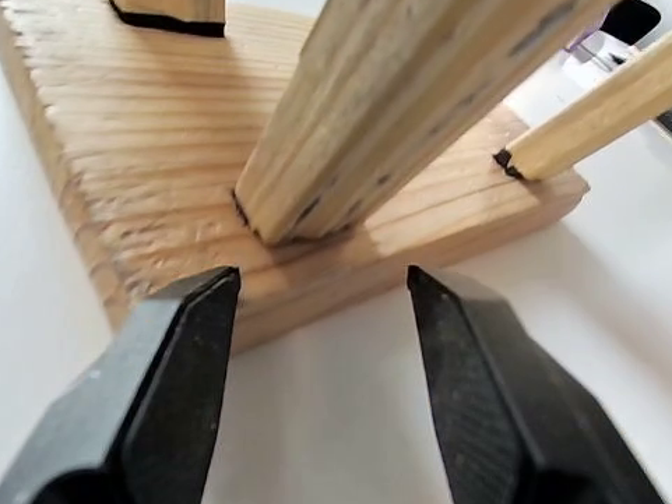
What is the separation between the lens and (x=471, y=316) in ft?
0.233

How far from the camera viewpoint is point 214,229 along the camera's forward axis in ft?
0.371

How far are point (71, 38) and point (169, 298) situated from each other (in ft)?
0.375

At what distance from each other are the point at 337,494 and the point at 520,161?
17.5 cm

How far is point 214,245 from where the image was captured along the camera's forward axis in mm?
110

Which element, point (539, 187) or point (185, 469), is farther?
point (539, 187)

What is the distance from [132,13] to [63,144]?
2.87 inches

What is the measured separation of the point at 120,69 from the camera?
139 millimetres

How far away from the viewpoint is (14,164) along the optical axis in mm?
127

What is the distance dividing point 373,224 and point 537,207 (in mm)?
108

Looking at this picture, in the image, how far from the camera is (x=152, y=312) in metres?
0.072

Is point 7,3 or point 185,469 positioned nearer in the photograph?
point 185,469

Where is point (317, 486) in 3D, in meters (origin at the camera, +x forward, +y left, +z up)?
(0.103, 0.004, -0.057)

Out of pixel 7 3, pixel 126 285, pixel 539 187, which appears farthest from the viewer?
pixel 539 187

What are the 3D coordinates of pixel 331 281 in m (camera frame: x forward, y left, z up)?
(0.120, 0.001, -0.008)

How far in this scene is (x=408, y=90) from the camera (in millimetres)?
76

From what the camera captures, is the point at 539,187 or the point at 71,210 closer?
the point at 71,210

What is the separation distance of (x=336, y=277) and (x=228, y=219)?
0.034 m

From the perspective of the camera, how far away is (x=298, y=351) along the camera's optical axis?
12.4 centimetres

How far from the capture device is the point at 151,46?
6.11 inches

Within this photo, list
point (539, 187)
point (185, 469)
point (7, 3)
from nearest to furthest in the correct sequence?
point (185, 469), point (7, 3), point (539, 187)

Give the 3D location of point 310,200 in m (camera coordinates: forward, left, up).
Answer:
(0.104, 0.006, 0.013)

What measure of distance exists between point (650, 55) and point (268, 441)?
0.202 metres
